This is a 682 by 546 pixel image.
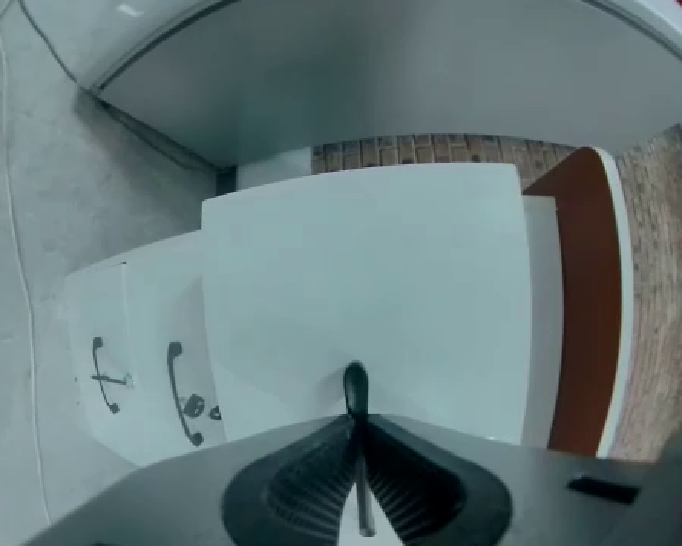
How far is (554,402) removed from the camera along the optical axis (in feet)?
0.436

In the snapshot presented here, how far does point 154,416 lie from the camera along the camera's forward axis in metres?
0.214

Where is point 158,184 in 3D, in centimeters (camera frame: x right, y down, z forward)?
(-48.5, -24.6, 52.2)

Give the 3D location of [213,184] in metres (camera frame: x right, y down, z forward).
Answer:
(-0.439, -0.312, 0.737)

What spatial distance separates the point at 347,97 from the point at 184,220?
54.3 cm

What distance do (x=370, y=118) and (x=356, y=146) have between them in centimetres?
17.0

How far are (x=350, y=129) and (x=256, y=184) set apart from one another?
1.142 feet

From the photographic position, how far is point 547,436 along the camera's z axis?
0.423ft

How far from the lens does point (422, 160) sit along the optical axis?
2.245ft

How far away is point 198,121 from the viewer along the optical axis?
49.0cm

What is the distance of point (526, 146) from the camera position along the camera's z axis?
61.8cm

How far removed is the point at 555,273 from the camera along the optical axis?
0.144 metres

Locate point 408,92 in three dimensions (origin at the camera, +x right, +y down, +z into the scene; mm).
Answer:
(146, -418, 453)

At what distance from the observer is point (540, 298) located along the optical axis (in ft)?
0.480

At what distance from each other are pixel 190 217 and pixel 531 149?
1.131m

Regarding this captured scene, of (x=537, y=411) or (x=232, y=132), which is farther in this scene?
(x=232, y=132)

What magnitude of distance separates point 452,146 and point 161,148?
86.0cm

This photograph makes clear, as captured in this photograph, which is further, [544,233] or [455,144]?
[455,144]

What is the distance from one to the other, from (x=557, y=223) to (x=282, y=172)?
0.750 meters

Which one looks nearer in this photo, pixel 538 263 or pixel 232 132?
pixel 538 263

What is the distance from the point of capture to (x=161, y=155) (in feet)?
1.722

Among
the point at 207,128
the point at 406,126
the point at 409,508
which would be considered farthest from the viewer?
the point at 406,126

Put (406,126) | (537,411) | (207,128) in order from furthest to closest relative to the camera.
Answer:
1. (406,126)
2. (207,128)
3. (537,411)
